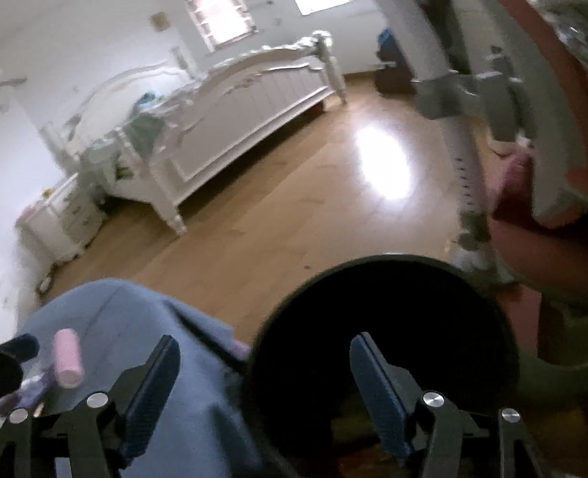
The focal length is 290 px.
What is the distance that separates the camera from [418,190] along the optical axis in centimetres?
121.6

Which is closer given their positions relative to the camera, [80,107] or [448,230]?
[448,230]

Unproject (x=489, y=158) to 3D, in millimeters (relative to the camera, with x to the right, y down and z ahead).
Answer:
(987, -427, 1210)

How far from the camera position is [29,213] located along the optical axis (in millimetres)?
1808

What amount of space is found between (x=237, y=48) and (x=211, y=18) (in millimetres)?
592

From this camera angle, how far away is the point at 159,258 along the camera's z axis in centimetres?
153.5

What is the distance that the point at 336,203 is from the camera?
1340 millimetres

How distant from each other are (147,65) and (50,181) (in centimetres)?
182.7

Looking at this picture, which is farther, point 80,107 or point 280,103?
point 80,107

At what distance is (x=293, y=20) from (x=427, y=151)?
2.810 metres

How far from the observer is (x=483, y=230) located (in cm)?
56.0

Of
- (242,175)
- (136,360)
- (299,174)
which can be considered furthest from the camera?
(242,175)

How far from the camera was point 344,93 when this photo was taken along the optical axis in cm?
245.9

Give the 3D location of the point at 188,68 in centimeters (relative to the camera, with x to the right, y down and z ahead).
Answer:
(-132.0, -232.0, 330.0)

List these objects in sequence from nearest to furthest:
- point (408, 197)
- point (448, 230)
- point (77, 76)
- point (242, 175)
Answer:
point (448, 230)
point (408, 197)
point (242, 175)
point (77, 76)

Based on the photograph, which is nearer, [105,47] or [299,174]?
[299,174]

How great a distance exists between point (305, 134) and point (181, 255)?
132.3cm

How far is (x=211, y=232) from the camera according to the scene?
1.526 meters

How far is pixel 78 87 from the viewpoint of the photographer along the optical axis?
235.7 cm

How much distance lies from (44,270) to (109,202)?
39.13 inches

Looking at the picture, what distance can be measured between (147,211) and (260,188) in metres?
1.086

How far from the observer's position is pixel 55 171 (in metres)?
2.347

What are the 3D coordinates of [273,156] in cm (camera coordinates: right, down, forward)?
(-13.4, -58.3, 203.2)
